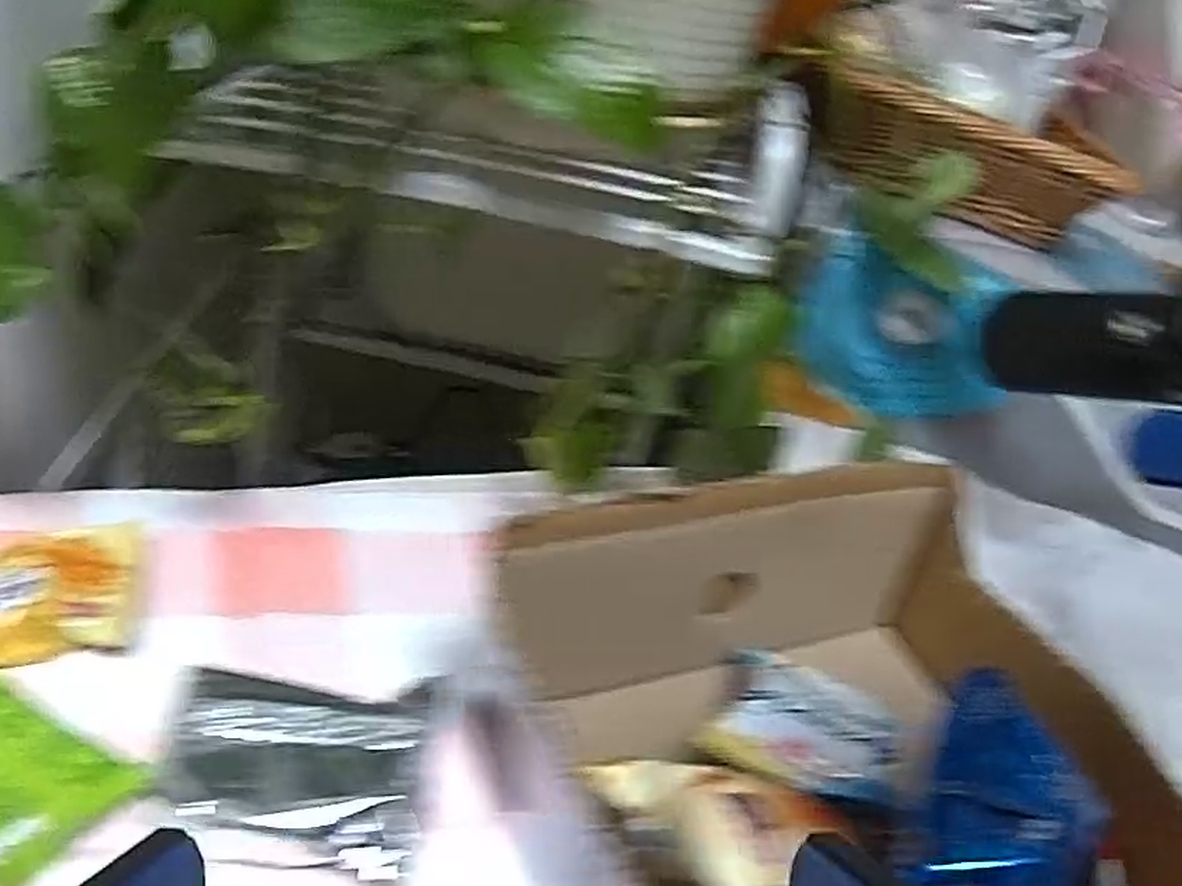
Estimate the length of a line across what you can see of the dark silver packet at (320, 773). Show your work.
Physical size ≈ 7.7 cm
Edge pixels: (162, 755), (421, 785)
Apparent size = √((421 − 162)² + (785 − 755)²) = 261 px
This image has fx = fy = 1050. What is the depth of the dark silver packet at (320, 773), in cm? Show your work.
Depth = focal length × physical size ÷ apparent size = 1050 × 7.7 ÷ 261 = 31.0 cm
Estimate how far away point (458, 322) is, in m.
0.659
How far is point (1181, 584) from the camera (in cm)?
49.6
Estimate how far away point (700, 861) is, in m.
0.257
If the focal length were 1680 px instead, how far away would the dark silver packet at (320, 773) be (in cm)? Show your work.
Depth = focal length × physical size ÷ apparent size = 1680 × 7.7 ÷ 261 = 49.6 cm
